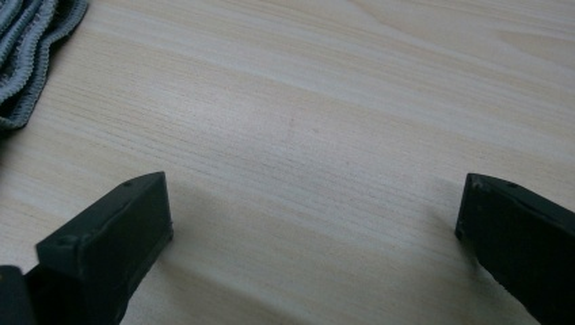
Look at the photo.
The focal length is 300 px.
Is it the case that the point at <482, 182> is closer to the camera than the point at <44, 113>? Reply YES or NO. YES
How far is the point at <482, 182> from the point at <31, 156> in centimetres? 15.1
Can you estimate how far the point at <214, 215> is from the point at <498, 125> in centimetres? 11.4
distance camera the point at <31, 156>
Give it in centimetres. 11.0
